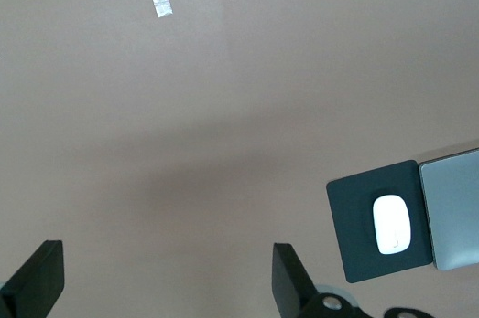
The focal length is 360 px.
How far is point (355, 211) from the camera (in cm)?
62.8
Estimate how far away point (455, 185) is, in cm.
61.3
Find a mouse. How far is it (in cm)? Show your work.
Pixel: (391, 224)
Edges: (375, 226), (409, 222)
Apparent span = sqrt((409 - 375)**2 + (226 - 222)**2) = 34 px
Real span ~ 6.1 cm
Distance = focal length * real span / apparent span = 360 * 6.1 / 34 = 64.6 cm
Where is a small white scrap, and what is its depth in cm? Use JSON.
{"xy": [162, 5], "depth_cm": 56.6}
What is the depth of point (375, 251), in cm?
64.2
